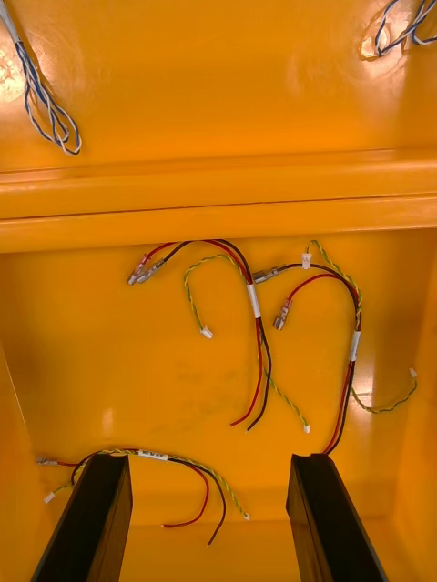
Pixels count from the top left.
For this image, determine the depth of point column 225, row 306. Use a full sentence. Point column 225, row 306 is at a depth of 10 inches.
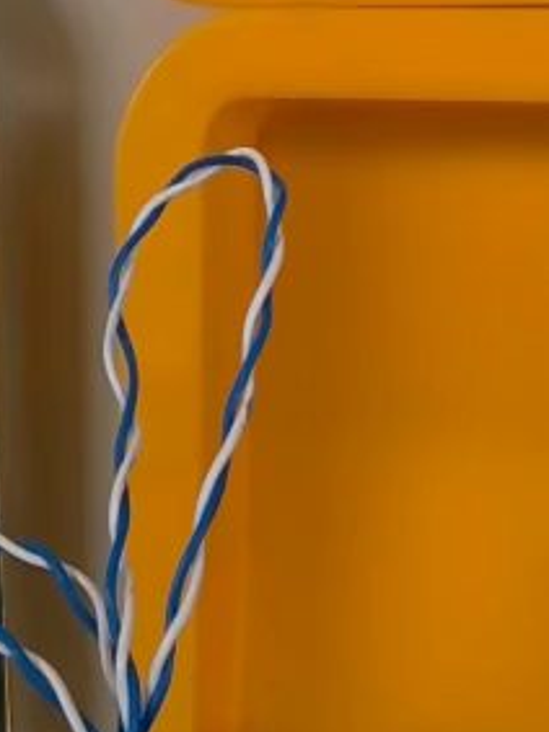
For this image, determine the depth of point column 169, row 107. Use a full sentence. Point column 169, row 107 is at a depth of 7 inches.
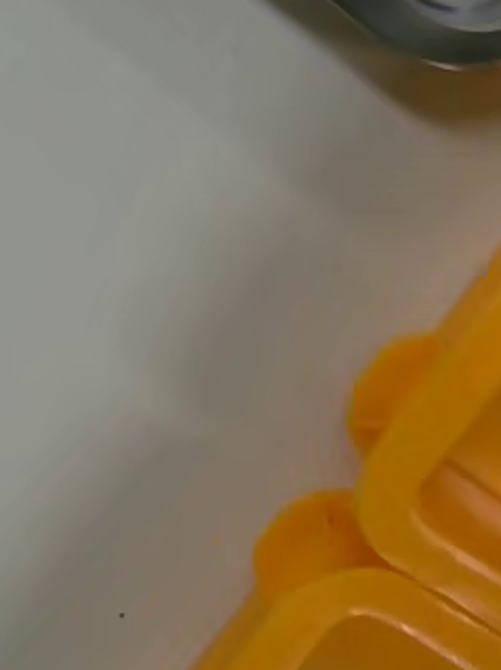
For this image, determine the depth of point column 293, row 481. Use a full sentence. Point column 293, row 481 is at a depth of 11 inches.
